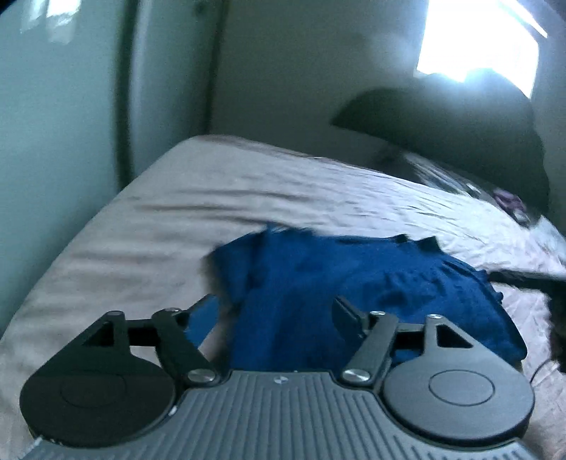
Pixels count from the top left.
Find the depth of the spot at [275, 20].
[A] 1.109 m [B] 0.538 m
A
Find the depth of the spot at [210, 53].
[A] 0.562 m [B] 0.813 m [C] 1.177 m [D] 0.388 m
C
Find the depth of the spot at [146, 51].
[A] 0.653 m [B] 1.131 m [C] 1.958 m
A
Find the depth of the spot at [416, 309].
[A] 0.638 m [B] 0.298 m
B
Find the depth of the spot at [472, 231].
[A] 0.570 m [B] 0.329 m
A
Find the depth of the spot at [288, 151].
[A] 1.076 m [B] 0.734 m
B
